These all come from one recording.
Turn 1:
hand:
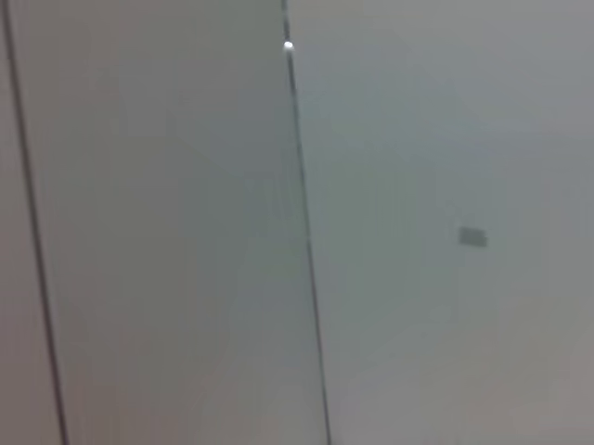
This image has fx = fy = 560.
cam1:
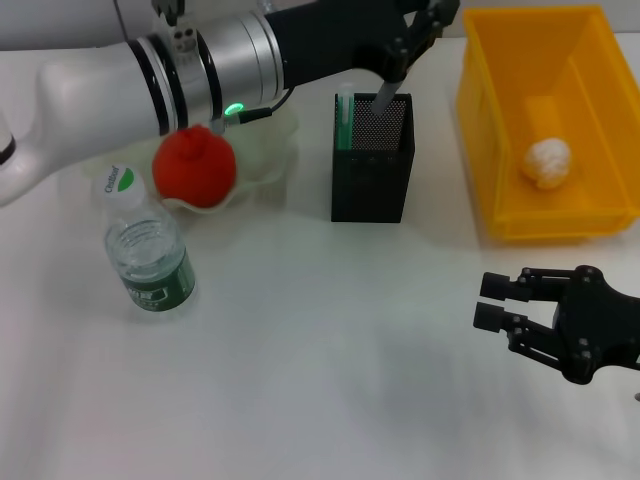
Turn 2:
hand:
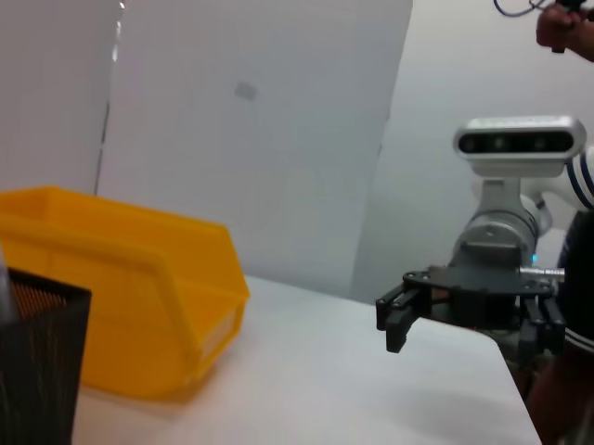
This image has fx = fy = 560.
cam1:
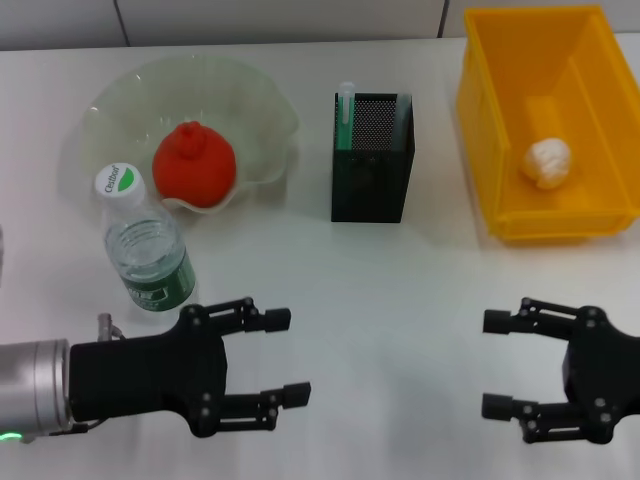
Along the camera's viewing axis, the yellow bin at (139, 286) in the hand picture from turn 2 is 40.4 centimetres out.
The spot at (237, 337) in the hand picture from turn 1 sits 54.0 centimetres from the camera.
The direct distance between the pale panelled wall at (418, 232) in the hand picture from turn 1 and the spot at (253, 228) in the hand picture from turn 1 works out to 21.1 centimetres.
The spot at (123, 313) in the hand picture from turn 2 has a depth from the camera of 41.2 centimetres.
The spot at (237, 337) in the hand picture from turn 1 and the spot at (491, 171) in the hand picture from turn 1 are 33.6 centimetres apart.
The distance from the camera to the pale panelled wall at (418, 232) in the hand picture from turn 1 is 67.5 centimetres.
